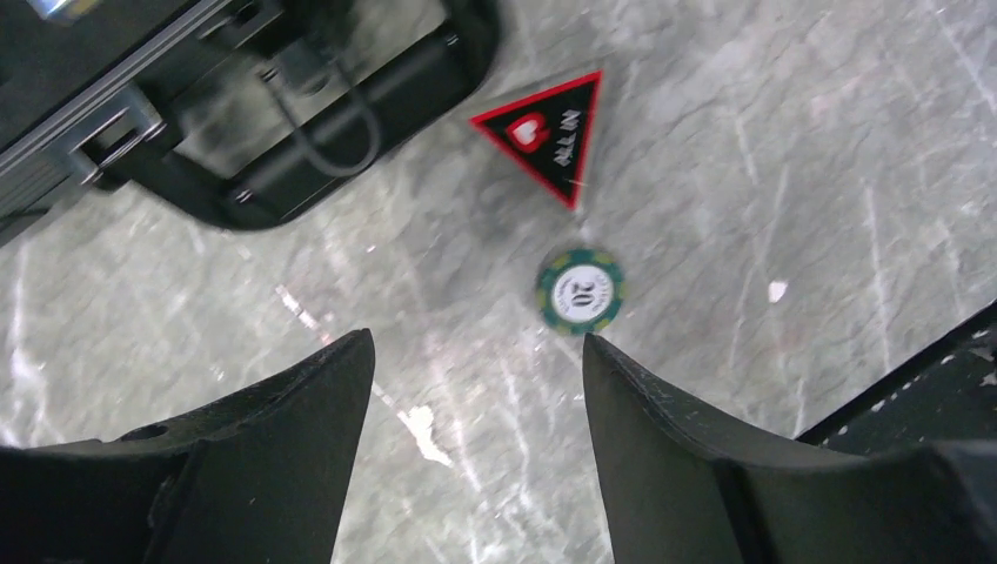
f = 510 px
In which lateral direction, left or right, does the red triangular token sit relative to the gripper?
right
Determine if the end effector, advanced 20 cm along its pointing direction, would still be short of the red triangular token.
no
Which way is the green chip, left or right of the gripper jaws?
right
